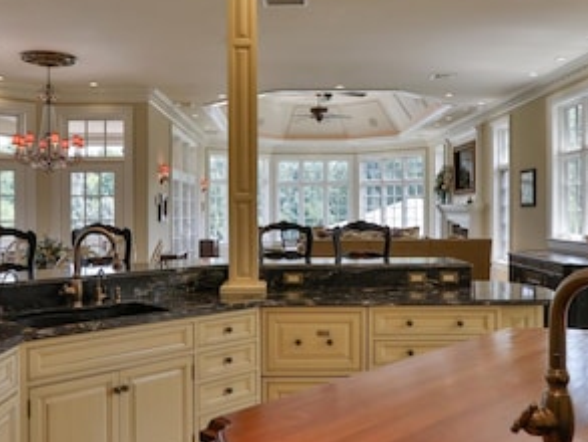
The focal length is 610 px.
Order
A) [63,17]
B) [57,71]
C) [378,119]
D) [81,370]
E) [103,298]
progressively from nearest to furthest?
[81,370], [103,298], [63,17], [57,71], [378,119]

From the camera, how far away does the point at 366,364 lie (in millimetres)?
3420

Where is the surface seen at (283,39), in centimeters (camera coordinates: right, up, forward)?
(-10, 175, 577)

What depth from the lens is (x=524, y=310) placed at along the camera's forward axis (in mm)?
3485

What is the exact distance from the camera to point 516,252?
25.9 feet

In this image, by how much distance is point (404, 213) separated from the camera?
13701mm

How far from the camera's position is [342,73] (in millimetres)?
7257

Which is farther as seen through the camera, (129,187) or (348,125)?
(348,125)

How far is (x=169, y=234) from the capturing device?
380 inches

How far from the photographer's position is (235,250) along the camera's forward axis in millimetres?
3621

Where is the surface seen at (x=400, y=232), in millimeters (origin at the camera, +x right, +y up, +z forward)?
(1709, -170, 9862)

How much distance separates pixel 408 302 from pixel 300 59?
3.88m

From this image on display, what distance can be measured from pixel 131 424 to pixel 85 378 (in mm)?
349

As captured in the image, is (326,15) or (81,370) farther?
(326,15)

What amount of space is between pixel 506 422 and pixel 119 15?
4692 mm

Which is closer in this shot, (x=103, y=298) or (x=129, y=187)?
(x=103, y=298)

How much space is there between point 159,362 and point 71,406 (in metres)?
0.45

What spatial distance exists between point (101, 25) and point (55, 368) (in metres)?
3.66

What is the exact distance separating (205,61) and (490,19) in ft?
9.93

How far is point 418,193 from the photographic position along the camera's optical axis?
1352 cm

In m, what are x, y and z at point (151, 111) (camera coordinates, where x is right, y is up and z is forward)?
(-1.98, 1.52, 8.30)

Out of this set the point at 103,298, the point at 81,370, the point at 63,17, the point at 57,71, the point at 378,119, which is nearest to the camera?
the point at 81,370

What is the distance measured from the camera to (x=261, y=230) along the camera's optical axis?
13.4 feet
